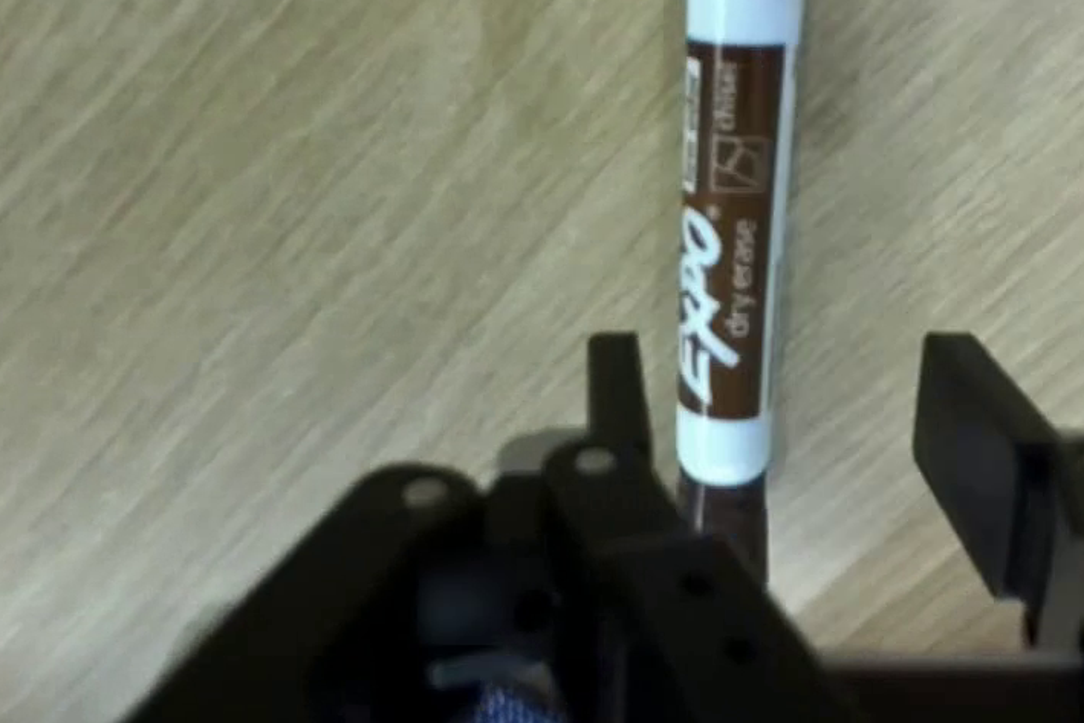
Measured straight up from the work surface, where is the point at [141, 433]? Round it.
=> 0 centimetres
